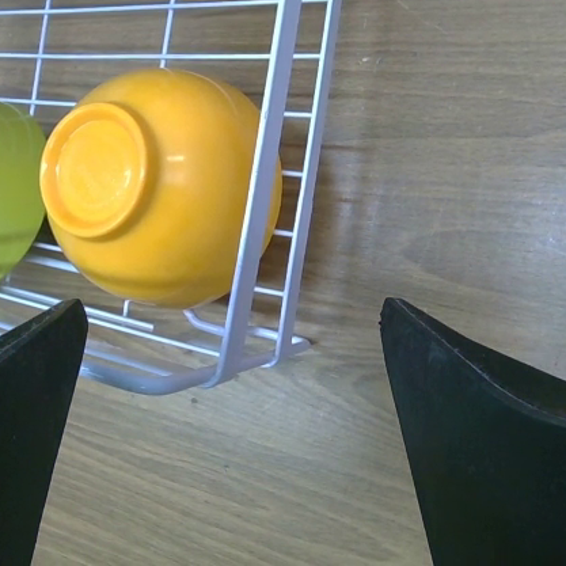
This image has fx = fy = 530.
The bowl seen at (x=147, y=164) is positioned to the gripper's left.
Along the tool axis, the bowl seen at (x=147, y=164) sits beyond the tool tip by 6.5 cm.
